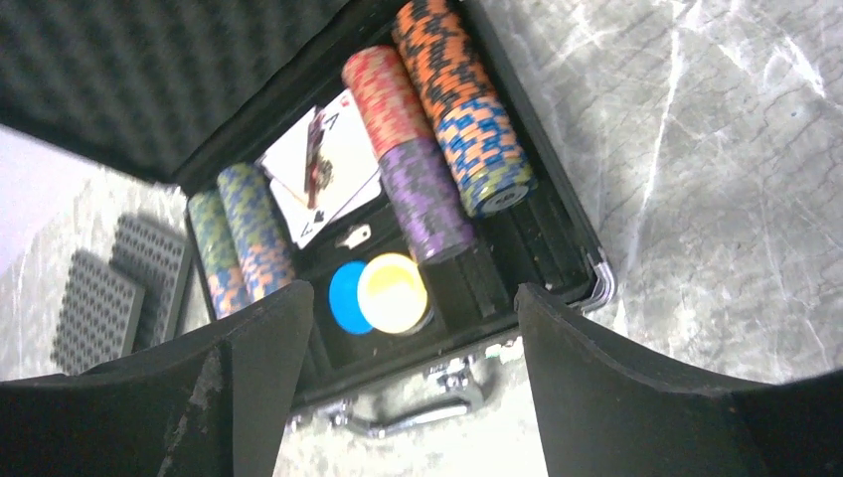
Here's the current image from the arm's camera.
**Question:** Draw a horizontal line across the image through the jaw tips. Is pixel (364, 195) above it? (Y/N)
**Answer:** Y.

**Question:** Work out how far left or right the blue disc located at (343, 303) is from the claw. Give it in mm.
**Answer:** 55 millimeters left, more or less.

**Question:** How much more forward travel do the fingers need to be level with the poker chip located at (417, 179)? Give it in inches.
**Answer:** Roughly 3.9 inches ahead of the tips.

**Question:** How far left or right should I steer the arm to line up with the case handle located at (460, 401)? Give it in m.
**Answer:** Around 0.025 meters right.

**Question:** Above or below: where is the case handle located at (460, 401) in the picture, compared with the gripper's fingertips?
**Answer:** In the picture, the case handle located at (460, 401) is below the gripper's fingertips.

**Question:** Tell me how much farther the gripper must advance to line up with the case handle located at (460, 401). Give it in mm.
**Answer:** The case handle located at (460, 401) is 13 millimeters ahead.

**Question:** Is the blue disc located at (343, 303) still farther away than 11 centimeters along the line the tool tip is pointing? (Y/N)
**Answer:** N

